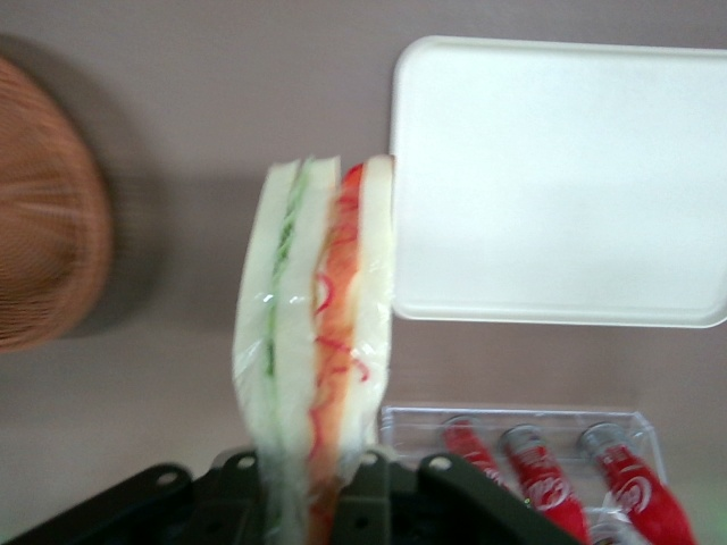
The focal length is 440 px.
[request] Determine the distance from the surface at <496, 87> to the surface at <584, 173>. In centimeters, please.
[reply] Roughly 12.0 centimetres.
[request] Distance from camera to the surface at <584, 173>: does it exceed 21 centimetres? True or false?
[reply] True.
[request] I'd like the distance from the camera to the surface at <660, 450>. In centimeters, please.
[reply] Roughly 54.4 centimetres.
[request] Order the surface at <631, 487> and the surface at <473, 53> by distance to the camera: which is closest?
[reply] The surface at <473, 53>.
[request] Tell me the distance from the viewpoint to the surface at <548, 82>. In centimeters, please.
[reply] Roughly 39.5 centimetres.
